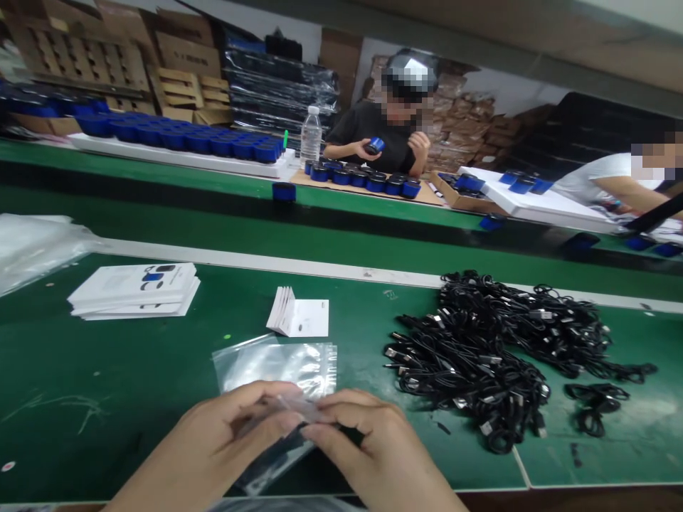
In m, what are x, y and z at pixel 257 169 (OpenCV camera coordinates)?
(-0.248, -0.345, 0.686)

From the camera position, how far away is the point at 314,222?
645mm

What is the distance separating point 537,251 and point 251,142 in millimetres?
1098

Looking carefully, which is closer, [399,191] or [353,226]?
[353,226]

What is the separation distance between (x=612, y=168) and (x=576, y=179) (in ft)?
0.624

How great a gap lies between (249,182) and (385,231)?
0.441 m

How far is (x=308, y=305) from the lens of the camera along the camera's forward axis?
0.342 meters

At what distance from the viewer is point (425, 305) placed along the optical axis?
0.374 metres

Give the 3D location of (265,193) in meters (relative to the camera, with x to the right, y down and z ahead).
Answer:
(-0.211, -0.233, 0.641)

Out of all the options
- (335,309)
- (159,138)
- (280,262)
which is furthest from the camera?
(159,138)

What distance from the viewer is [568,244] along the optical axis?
771 millimetres

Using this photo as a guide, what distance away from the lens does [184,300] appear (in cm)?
31.1

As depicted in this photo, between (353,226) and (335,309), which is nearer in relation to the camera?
(335,309)

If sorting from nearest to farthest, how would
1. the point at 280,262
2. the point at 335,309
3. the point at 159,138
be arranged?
the point at 335,309, the point at 280,262, the point at 159,138

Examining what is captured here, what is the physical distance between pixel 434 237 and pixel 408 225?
0.134 m

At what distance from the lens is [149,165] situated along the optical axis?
0.651m

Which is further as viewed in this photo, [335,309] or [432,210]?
[432,210]

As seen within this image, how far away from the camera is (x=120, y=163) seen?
2.102 feet

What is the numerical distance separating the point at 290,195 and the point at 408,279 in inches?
16.64

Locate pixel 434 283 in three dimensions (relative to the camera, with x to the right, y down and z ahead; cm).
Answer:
(18.1, 7.1, 42.2)

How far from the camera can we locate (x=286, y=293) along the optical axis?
1.011 feet

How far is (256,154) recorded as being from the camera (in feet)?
2.163

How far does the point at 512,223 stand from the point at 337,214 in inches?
25.10
